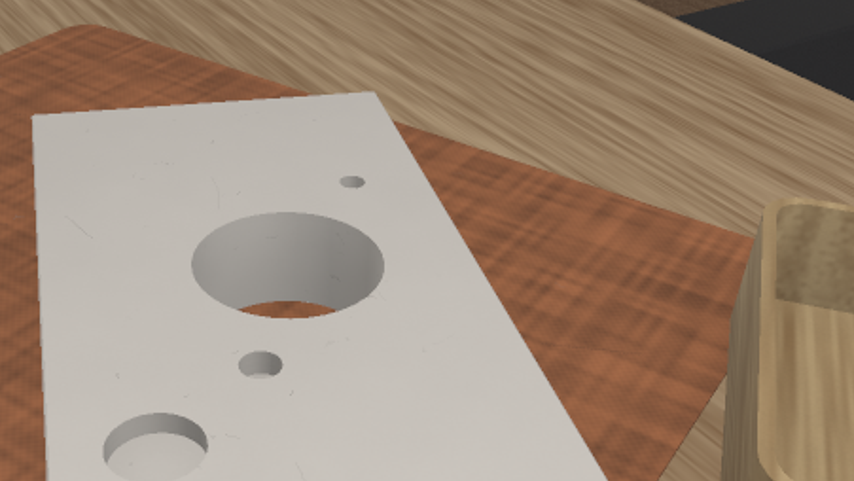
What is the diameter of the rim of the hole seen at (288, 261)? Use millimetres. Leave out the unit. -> 46
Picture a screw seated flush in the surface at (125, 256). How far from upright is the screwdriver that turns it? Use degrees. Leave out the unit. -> 0
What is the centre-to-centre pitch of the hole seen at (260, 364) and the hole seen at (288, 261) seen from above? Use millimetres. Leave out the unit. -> 39
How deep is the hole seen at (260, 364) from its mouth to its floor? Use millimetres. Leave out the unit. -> 6
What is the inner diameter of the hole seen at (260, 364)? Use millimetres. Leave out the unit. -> 9
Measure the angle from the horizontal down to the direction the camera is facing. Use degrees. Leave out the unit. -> 32
